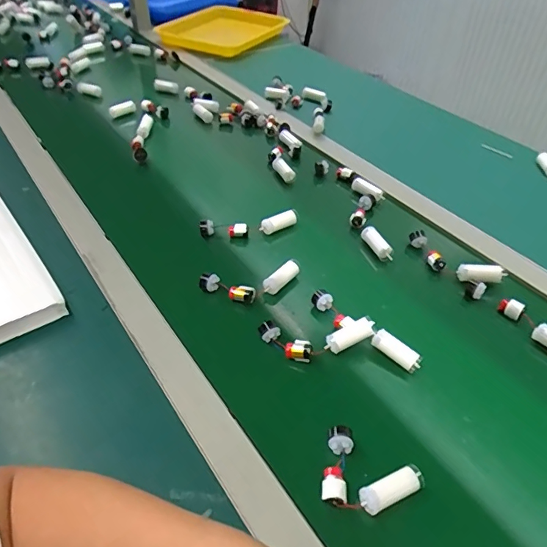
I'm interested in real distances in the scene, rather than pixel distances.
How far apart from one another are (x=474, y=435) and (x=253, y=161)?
72.0 centimetres

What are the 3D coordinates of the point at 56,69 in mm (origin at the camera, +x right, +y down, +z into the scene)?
(-504, -475, 1087)

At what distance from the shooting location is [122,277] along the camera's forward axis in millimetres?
582

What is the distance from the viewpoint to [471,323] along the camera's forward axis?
551mm

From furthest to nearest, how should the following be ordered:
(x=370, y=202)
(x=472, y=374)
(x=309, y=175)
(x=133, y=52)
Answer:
(x=133, y=52) → (x=309, y=175) → (x=370, y=202) → (x=472, y=374)

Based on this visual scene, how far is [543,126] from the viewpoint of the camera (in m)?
2.15

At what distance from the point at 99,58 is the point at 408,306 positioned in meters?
1.04

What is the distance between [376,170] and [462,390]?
0.40 m

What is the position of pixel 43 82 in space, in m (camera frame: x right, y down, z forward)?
(-0.505, -0.420, 1.029)

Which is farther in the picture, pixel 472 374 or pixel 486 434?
pixel 472 374

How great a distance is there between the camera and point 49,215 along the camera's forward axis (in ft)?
2.56

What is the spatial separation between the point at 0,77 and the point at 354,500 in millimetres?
1119

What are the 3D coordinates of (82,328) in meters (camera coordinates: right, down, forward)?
(-0.212, 0.060, 0.517)

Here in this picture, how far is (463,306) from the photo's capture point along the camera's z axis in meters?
0.57

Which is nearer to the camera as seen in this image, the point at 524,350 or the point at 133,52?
the point at 524,350

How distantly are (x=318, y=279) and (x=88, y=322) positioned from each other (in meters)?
0.28

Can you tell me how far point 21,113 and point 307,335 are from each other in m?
1.00

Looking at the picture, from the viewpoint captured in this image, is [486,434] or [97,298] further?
[97,298]

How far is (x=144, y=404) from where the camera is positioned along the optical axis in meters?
0.46

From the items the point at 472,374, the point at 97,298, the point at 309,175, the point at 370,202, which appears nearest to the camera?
the point at 472,374

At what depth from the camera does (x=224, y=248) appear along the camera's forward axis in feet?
2.14

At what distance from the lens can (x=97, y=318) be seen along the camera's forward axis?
0.53 m

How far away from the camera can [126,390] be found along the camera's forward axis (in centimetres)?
46.8
